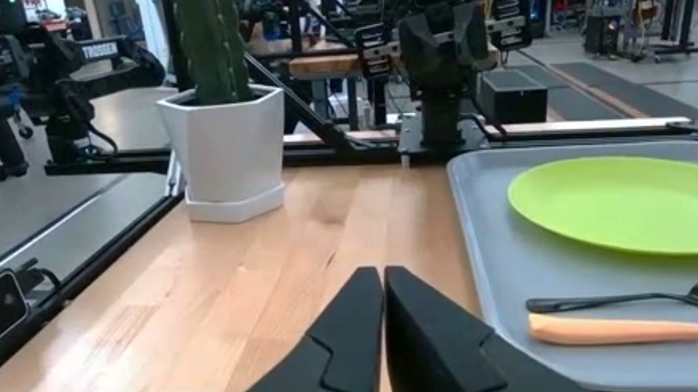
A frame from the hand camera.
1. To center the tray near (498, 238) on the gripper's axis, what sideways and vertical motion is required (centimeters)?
14 cm to the right / 15 cm down
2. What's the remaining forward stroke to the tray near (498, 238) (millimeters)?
360 mm
